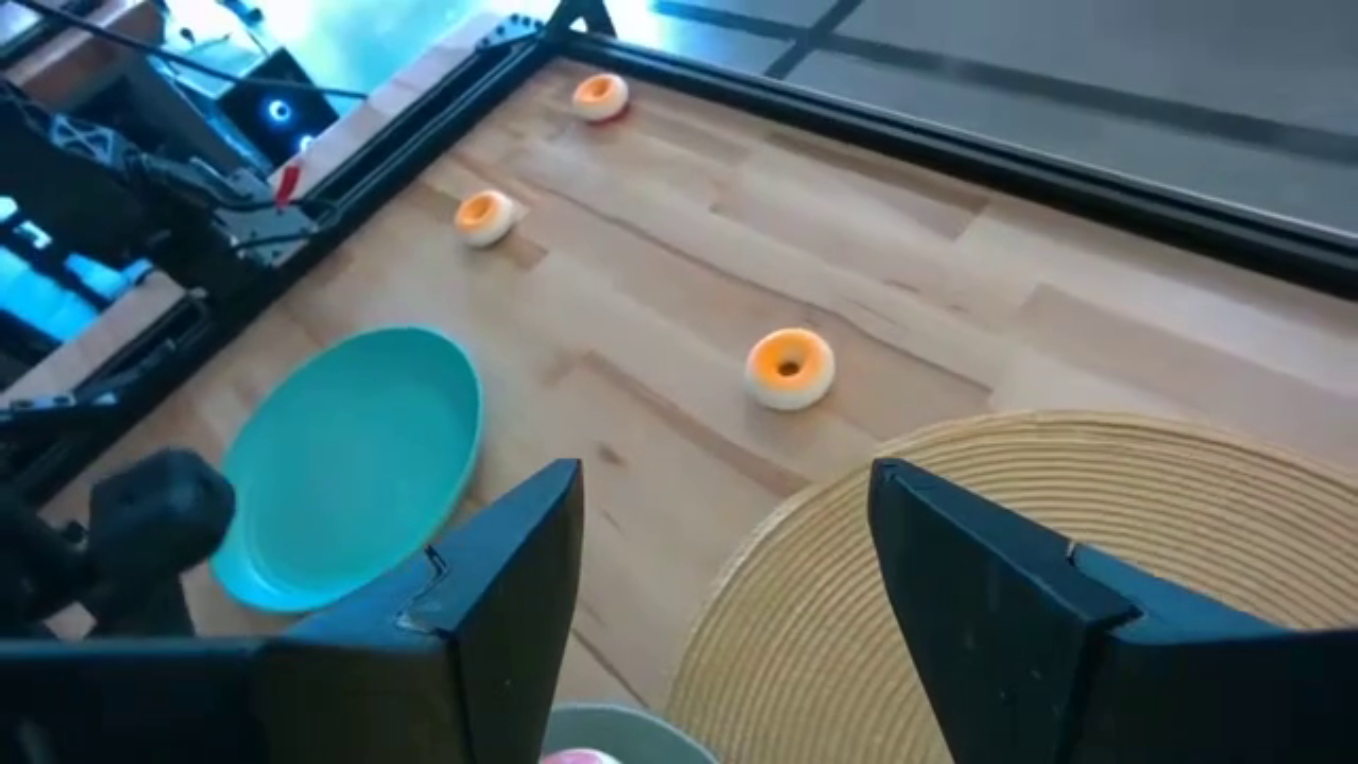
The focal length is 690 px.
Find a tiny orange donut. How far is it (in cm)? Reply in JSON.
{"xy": [790, 363], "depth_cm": 38.8}
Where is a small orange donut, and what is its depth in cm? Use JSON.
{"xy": [601, 94], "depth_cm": 59.1}
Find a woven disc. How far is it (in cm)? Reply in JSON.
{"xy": [1199, 501], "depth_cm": 29.8}
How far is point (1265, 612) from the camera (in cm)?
26.9
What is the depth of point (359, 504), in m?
0.436
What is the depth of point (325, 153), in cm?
67.5
